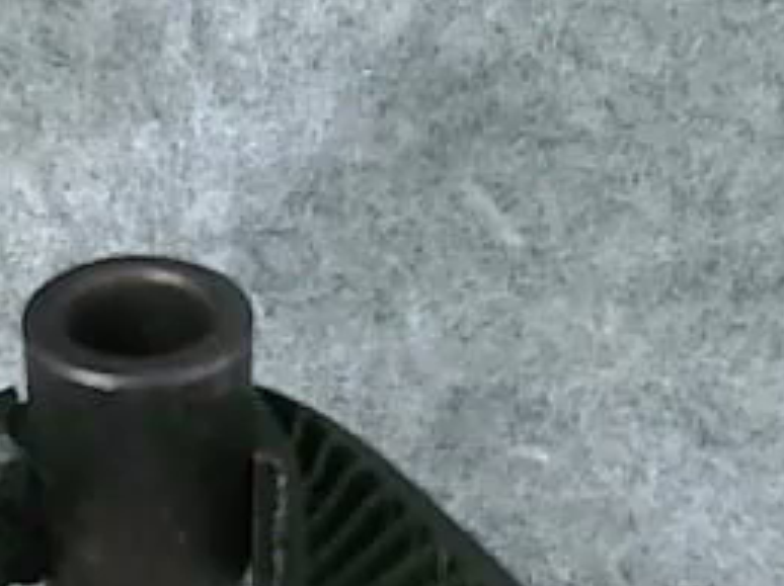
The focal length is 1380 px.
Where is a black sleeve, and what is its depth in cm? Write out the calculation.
Location: (144, 371)
Opposite edges: (41, 478), (250, 478)
Apparent size = 250 - 41 = 209 px
True size ≈ 1.8 cm
Depth = focal length * true size / apparent size = 1380 * 1.8 / 209 = 11.9 cm
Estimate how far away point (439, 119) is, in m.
0.156
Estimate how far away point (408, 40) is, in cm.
15.5
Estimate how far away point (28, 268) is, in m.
0.159
